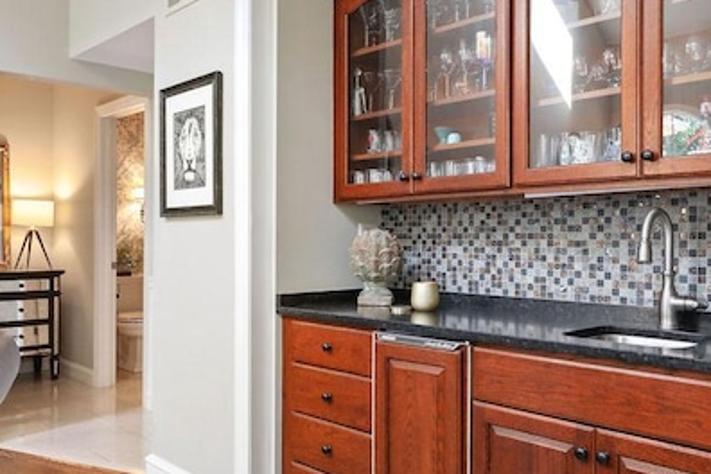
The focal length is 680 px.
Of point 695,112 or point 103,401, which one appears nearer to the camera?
point 695,112

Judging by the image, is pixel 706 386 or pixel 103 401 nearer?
pixel 706 386

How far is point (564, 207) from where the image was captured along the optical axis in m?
2.47

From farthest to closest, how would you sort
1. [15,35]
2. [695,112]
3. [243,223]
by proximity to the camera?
[15,35] > [243,223] > [695,112]

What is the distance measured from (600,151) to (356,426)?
121 centimetres

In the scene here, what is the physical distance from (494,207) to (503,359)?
90 cm

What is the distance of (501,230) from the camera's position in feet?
8.72

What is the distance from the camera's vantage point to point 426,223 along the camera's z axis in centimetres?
294

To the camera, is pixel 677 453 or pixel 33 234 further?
pixel 33 234

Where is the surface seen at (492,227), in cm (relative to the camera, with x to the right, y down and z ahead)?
(54, -4, 269)

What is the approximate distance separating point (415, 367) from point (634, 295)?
782 millimetres

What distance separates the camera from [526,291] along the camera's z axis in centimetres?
257

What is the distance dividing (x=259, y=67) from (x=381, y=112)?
20.0 inches

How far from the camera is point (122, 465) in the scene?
11.1 ft

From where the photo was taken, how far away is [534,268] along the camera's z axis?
255 cm

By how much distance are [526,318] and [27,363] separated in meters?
4.79

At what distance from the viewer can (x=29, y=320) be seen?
17.5 ft

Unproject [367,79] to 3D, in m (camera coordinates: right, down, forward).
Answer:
(0.05, -0.64, 2.76)

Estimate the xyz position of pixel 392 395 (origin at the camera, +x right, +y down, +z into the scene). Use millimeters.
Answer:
(118, 512, 2211)

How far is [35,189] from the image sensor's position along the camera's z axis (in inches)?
219

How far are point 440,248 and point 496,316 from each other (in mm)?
641

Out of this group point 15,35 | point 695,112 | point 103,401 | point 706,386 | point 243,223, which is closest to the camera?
point 706,386

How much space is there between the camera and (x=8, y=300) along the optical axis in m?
5.04
